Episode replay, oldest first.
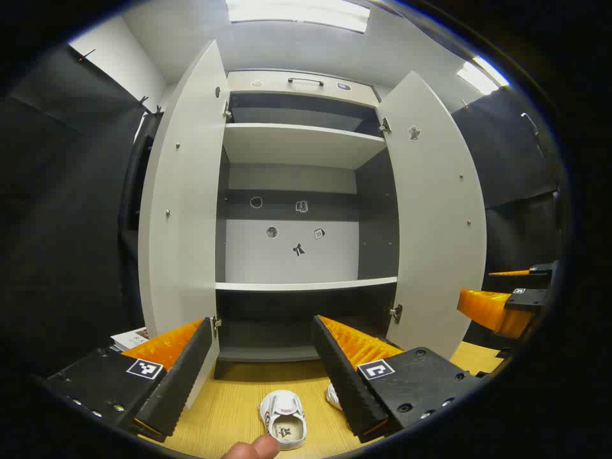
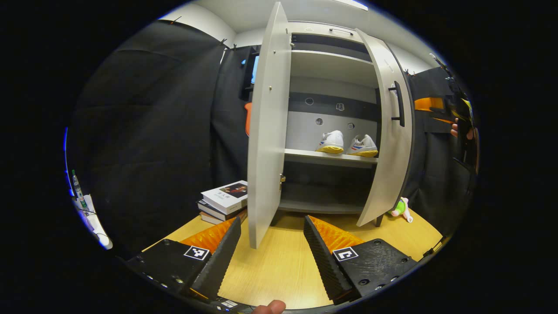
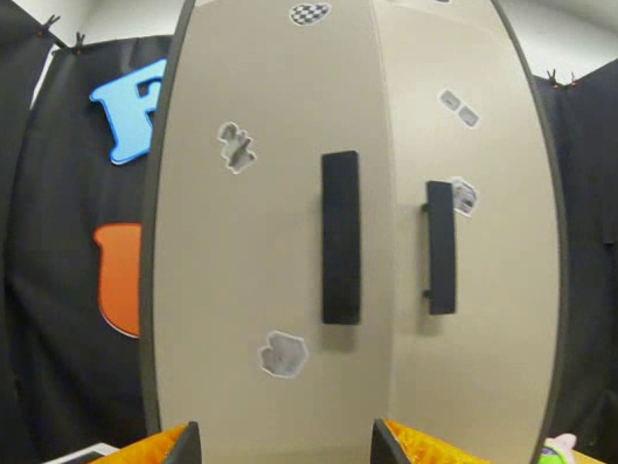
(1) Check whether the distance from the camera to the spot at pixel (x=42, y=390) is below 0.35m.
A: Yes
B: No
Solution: B
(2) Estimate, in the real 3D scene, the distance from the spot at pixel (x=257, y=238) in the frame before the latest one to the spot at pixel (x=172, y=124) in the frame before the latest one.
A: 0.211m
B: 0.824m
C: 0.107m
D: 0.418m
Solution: B
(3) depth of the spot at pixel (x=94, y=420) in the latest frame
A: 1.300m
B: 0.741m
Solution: B
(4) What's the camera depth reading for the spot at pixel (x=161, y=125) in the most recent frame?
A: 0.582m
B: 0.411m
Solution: B
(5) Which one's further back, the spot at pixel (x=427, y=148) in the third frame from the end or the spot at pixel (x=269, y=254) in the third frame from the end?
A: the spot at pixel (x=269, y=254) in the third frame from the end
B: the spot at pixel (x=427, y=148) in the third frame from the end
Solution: A
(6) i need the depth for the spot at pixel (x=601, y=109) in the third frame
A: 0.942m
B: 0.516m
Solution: A
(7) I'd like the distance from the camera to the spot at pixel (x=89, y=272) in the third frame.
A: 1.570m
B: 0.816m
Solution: B
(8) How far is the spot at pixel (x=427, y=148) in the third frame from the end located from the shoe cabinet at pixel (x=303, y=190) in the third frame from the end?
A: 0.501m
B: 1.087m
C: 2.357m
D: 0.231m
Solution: A
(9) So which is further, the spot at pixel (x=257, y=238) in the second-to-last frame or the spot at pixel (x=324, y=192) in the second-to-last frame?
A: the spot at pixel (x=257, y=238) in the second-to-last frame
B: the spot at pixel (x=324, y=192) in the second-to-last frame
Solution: B
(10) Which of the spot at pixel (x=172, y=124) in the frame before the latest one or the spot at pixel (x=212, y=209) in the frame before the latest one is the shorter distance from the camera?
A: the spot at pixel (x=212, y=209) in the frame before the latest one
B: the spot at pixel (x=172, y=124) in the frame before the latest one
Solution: A
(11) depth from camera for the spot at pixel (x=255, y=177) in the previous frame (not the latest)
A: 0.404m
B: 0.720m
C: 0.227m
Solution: C
